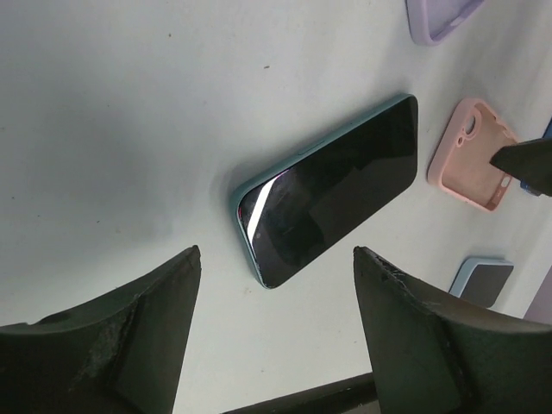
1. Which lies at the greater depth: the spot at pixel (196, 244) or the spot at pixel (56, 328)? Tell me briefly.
That's the spot at pixel (196, 244).
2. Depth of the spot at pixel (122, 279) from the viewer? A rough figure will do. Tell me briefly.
I'd estimate 15 centimetres.
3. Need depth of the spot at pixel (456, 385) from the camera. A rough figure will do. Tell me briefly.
Its depth is about 6 centimetres.
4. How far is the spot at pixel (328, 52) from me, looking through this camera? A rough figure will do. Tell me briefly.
The depth is 17 centimetres.
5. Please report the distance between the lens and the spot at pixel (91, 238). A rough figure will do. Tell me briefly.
Approximately 14 centimetres.
